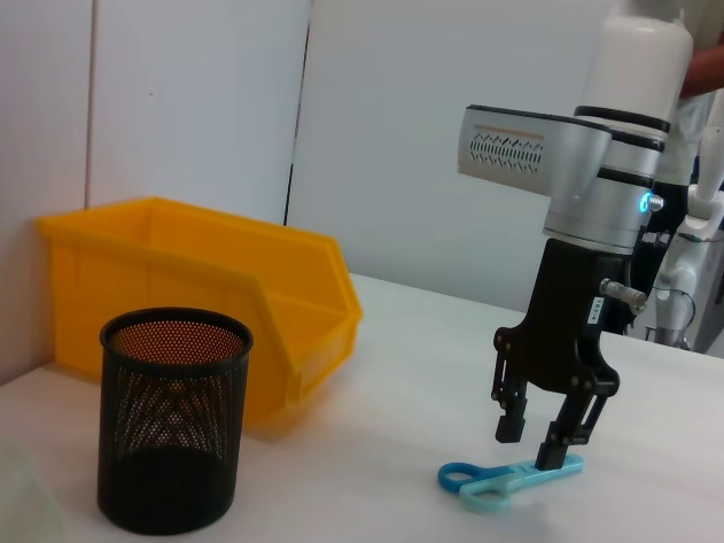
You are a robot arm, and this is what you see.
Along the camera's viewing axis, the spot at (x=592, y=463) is 20.9 inches out.
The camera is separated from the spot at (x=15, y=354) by 20.7 inches.
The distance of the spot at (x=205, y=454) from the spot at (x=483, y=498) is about 7.4 inches.
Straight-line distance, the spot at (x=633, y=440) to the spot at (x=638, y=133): 11.6 inches.
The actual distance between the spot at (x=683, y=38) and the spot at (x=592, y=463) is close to 12.1 inches.
